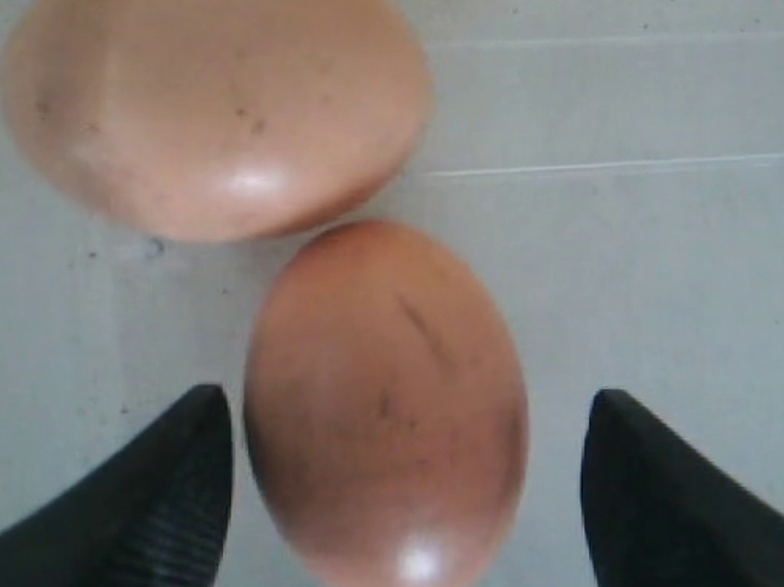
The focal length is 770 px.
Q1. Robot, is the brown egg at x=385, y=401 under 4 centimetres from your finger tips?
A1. Yes.

